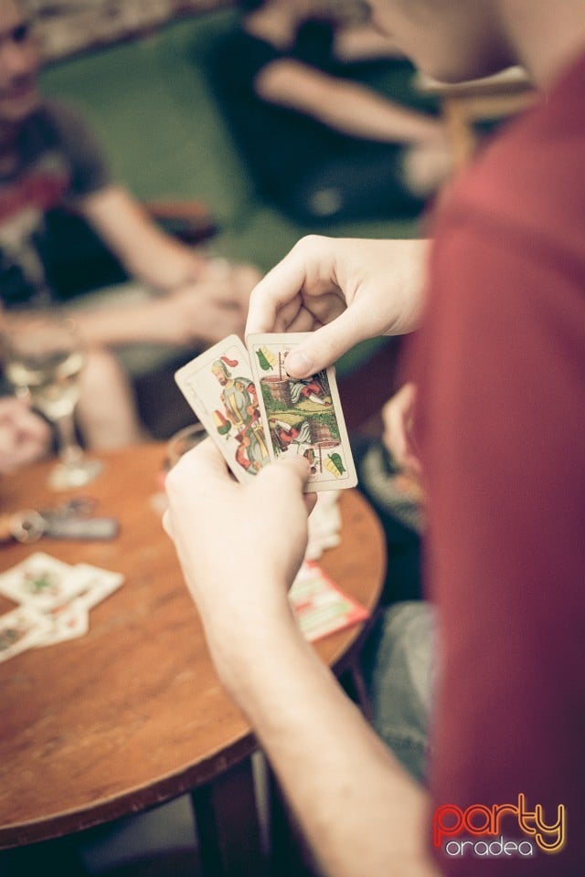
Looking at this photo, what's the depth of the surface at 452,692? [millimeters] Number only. 474
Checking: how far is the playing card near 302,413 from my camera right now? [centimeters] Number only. 71.5
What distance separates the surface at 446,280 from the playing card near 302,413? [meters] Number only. 0.258
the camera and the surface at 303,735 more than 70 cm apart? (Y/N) N
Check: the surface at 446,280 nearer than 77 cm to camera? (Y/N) Y
